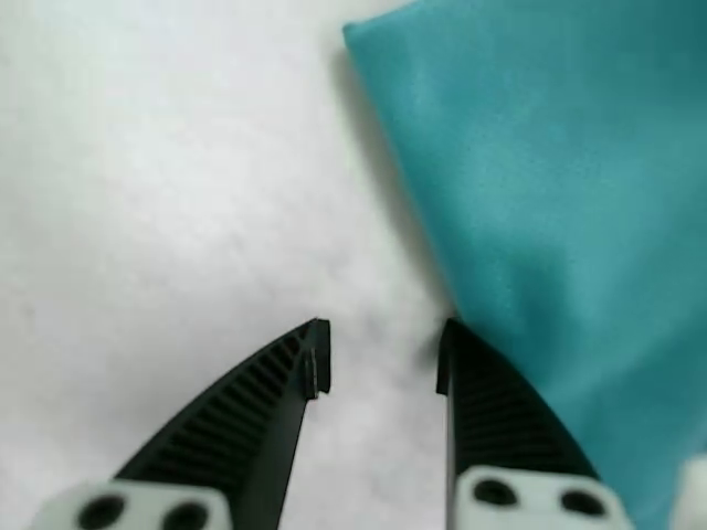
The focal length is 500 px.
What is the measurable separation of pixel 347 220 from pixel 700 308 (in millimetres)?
89

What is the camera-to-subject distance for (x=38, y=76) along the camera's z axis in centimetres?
11.2

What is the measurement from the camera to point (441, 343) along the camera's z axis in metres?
0.123

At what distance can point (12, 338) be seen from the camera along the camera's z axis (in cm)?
12.7

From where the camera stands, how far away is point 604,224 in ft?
0.389

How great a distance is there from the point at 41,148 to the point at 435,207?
0.302 ft

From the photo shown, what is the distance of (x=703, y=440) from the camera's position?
13.0 cm

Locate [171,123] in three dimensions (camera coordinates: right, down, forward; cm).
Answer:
(-4.1, -3.2, 11.4)

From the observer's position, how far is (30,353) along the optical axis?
5.05 inches

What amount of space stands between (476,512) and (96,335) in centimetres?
10.1

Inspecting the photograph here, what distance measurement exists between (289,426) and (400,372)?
0.115 feet

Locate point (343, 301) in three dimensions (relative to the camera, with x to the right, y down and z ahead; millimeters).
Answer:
(-3, 9, 123)

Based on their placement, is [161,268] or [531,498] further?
[161,268]

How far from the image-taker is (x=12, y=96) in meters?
0.113

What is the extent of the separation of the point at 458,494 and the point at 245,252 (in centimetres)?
7.3

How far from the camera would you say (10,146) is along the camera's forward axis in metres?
0.116

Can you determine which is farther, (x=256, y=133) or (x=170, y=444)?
(x=256, y=133)

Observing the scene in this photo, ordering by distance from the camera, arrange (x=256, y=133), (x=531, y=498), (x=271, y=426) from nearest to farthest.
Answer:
(x=531, y=498)
(x=271, y=426)
(x=256, y=133)

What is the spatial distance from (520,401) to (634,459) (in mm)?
60

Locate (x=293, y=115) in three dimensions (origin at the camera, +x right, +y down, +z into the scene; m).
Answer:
(-0.013, -0.034, 0.113)

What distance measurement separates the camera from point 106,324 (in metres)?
0.126

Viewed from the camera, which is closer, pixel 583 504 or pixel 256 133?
pixel 583 504

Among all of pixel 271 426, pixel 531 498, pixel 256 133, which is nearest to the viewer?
pixel 531 498
